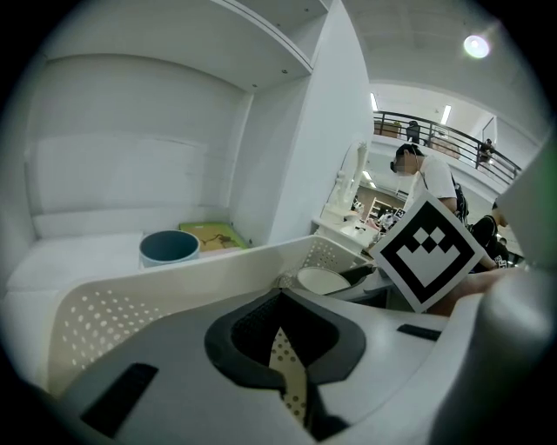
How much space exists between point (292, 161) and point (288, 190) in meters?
0.073

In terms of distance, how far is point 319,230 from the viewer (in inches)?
39.83

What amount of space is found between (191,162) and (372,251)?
18.42 inches

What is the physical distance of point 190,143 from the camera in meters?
0.309

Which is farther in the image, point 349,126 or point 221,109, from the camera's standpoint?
point 349,126

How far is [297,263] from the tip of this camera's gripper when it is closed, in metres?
0.133

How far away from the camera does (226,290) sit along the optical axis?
0.137m

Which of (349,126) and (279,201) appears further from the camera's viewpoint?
(349,126)

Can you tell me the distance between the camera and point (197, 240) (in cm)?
17.0

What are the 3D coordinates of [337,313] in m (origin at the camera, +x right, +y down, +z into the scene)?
(0.034, 0.052, 0.064)

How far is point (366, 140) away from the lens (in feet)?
4.001

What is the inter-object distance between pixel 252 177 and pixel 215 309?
0.352m

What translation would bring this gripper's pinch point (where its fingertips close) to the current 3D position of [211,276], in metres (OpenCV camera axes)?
(-0.074, -0.002, 0.007)

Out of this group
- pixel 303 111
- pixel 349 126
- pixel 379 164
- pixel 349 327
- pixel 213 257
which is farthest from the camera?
pixel 379 164

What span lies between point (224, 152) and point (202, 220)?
0.799ft

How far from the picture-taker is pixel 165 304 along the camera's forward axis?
87mm

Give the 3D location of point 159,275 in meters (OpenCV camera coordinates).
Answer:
(-0.094, 0.040, 0.079)

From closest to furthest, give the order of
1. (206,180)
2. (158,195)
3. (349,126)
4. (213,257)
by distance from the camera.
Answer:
(213,257) → (158,195) → (206,180) → (349,126)

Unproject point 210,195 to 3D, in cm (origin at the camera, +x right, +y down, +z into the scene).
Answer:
(-23.6, -10.2, 42.0)

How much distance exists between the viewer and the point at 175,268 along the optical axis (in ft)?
0.291

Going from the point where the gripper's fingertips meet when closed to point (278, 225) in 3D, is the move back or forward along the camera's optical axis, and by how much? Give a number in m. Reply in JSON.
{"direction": "forward", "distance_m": 0.240}

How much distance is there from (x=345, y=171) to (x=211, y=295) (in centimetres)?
120.4

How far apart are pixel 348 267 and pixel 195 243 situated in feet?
0.865

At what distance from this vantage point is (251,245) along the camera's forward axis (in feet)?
1.259

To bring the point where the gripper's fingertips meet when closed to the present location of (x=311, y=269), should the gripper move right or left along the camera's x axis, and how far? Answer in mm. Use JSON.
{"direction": "right", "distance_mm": 43}

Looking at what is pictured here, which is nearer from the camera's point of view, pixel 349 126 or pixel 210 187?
pixel 210 187

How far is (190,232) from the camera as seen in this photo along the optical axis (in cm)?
33.6
